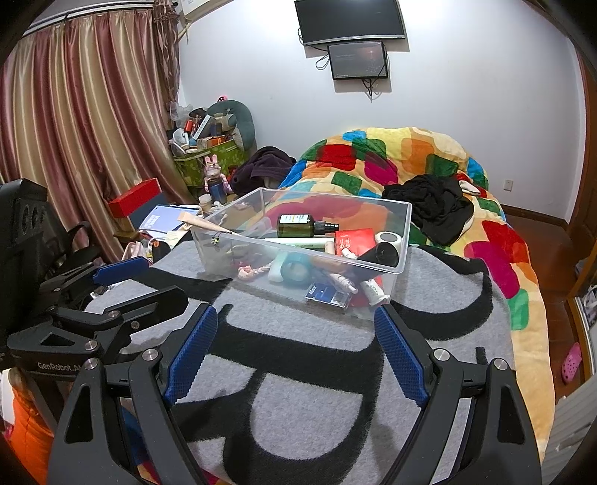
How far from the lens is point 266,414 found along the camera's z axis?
14.7 centimetres

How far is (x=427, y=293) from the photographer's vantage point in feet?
0.78

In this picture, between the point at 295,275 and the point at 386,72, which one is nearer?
the point at 295,275

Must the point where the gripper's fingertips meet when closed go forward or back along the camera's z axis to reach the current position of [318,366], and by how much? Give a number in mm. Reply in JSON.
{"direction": "forward", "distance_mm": 54}

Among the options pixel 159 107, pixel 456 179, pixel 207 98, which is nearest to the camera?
pixel 456 179

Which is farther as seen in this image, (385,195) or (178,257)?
(385,195)

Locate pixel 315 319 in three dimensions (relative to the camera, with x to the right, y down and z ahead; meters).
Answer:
(0.023, 0.075, 0.232)

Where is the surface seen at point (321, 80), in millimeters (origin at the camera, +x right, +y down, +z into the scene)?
(208, -1257, 1385)

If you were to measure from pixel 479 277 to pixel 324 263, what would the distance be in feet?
0.70

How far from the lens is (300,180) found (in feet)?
2.72

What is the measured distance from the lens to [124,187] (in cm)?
142.8

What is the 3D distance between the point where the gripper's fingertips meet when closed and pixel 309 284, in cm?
10.3

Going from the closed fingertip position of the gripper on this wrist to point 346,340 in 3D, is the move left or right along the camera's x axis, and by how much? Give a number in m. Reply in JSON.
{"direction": "right", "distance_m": 0.049}

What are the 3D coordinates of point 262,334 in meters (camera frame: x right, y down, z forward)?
(-0.032, 0.088, 0.223)

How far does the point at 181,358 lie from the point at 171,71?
8.223 feet

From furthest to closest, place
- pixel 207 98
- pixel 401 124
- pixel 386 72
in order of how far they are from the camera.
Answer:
pixel 207 98 → pixel 401 124 → pixel 386 72

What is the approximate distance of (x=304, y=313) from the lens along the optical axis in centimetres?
24.0

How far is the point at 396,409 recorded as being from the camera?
13.7 centimetres

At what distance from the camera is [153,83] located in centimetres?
139.1

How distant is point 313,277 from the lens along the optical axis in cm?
22.2

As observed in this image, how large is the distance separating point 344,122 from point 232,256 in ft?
5.48

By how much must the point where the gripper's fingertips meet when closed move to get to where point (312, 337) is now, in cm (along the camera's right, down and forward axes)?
(1.8, 5.1, 8.3)

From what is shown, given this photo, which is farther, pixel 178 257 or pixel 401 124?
pixel 401 124

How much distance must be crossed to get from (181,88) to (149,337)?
2526 mm

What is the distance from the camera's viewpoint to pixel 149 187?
102.2 centimetres

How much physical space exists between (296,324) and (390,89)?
1711 mm

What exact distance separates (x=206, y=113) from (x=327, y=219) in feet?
6.43
